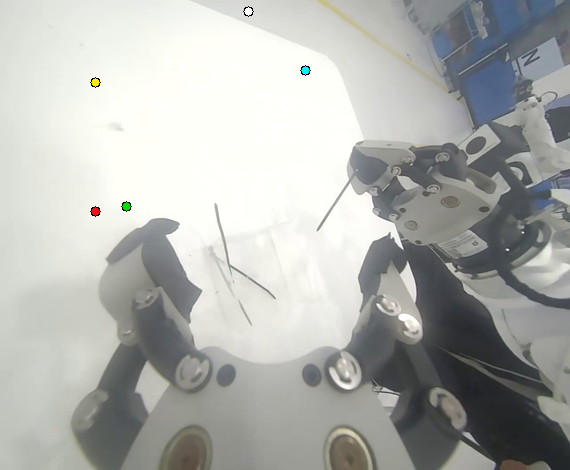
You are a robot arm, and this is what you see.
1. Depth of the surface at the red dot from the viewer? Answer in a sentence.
Along the camera's viewing axis, the surface at the red dot is 17.0 cm out.
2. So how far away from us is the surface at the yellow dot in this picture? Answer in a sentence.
In this image, the depth of the surface at the yellow dot is roughly 18.9 cm.
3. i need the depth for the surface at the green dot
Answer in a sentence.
The depth at the surface at the green dot is 18.4 cm.
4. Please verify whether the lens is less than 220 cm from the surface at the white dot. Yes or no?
Yes.
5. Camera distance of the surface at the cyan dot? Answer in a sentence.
The surface at the cyan dot lies at roughly 39.3 cm from the camera.
